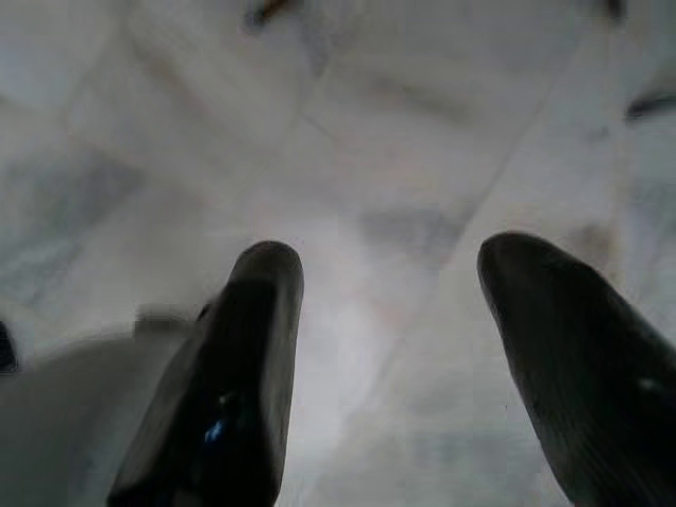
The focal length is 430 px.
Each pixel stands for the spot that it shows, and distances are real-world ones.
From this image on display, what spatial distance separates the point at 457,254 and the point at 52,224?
23.93 inches

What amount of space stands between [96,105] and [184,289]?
0.30 meters

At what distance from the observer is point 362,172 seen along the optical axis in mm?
668

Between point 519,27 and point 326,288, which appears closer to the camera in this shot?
point 326,288

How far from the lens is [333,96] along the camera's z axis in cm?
66.9

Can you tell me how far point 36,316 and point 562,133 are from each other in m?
0.94

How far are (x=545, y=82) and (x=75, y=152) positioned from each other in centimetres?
84.3

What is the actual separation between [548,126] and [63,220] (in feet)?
2.78

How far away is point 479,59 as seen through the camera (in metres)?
0.81

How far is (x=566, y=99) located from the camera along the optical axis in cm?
84.3

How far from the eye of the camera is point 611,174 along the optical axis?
823mm

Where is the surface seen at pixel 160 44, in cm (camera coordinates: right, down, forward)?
(-27.0, -30.4, 63.6)

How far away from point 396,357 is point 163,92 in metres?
0.54

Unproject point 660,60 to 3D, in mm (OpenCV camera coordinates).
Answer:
(655, -384, 876)

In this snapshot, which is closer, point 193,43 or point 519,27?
point 193,43

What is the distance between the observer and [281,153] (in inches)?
25.69

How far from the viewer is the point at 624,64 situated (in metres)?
0.87

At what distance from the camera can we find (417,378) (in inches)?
26.31

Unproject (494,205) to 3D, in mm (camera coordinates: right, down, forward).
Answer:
(259, -72, 717)

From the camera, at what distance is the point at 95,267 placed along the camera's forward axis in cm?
61.4

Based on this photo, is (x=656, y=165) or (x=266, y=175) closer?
(x=266, y=175)
